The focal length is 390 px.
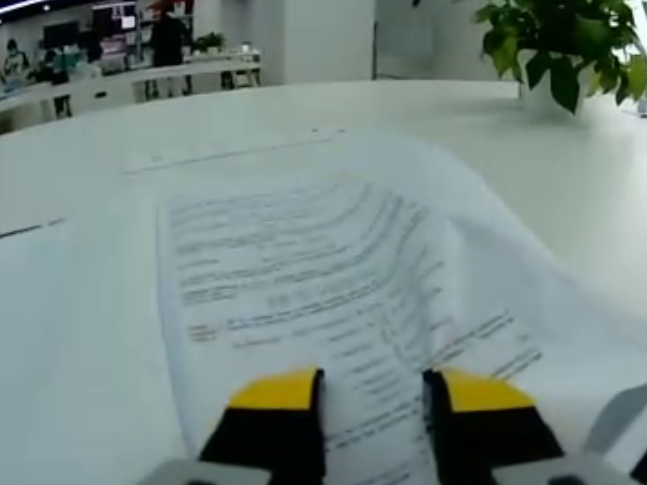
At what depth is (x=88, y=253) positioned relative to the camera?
0.679 ft

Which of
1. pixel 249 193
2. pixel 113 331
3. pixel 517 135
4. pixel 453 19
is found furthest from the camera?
pixel 453 19

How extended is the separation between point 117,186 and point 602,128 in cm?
76.9

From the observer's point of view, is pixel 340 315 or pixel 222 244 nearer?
pixel 340 315

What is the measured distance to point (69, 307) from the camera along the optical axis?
0.162 meters

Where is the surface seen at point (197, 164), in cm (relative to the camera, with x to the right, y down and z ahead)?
(-13.3, -7.7, 37.6)

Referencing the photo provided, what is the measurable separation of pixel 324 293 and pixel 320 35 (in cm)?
276.4

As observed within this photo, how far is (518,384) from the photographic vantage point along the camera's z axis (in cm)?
11.5

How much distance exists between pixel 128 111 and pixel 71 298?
713mm

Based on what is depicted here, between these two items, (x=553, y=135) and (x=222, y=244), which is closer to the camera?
(x=222, y=244)

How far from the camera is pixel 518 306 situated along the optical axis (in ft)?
0.482

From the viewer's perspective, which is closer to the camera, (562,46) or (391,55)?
(562,46)

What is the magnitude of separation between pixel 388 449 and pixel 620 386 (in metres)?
0.085

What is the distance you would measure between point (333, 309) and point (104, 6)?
5.279 meters

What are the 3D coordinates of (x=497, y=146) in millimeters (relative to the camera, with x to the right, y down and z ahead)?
(205, -113, 411)

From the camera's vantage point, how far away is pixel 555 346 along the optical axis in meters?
0.125

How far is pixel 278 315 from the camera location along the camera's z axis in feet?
0.513

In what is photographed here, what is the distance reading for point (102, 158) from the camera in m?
0.417

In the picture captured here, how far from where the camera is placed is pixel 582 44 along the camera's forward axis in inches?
16.89

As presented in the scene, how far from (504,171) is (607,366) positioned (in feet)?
0.857

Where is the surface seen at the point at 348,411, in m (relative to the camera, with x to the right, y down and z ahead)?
(0.006, 0.054, 0.113)

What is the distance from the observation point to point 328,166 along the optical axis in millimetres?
354

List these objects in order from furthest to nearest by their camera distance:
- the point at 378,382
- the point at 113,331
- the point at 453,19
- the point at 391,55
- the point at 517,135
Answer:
the point at 391,55 → the point at 453,19 → the point at 517,135 → the point at 113,331 → the point at 378,382
